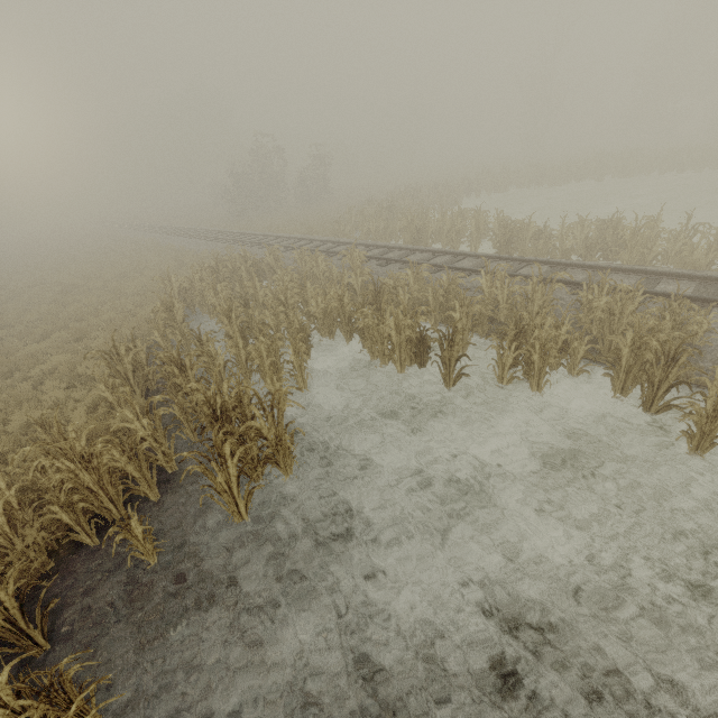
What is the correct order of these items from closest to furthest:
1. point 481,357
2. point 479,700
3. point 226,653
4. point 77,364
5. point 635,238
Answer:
1. point 479,700
2. point 226,653
3. point 481,357
4. point 77,364
5. point 635,238

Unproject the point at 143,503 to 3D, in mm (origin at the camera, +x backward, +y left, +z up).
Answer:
(-6473, 3894, -2599)

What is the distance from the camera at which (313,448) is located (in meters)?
7.20

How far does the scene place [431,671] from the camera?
3.96 m

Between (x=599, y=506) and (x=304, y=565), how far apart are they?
448cm

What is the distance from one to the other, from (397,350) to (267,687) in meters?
6.37

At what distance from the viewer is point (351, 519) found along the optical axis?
5699 mm

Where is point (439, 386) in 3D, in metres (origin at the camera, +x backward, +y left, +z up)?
(-8.51, -1.90, -0.65)

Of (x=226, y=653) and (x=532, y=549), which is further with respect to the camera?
(x=532, y=549)

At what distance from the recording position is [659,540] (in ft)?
16.1

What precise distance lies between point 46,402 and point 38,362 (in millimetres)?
3657

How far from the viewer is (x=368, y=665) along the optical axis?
4.07 meters

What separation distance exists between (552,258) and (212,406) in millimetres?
13102

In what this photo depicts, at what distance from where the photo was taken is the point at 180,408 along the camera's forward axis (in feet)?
24.1

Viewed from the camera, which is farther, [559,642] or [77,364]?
[77,364]

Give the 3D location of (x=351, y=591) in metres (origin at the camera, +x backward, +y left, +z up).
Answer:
(-4.78, 0.10, -3.10)

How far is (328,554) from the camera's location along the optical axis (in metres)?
5.25

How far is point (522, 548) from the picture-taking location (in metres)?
5.01

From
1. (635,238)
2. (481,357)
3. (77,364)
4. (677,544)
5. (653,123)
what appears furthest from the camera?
(653,123)

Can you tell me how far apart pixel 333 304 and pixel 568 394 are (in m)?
6.06

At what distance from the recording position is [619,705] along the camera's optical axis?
3.57 m

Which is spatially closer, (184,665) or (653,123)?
(184,665)
